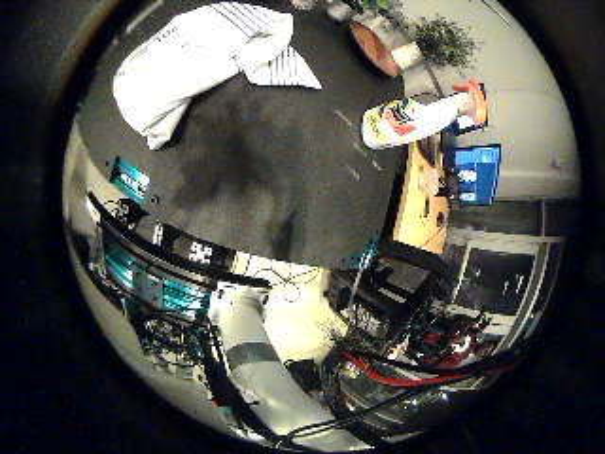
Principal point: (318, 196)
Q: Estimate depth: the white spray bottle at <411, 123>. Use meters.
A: 0.230
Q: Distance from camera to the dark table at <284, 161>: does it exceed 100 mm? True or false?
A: True
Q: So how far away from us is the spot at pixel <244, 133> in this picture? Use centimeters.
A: 18.9
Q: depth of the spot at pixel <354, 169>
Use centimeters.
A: 31.8
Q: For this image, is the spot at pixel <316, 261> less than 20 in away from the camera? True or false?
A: True
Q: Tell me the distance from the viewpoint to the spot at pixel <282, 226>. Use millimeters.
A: 226
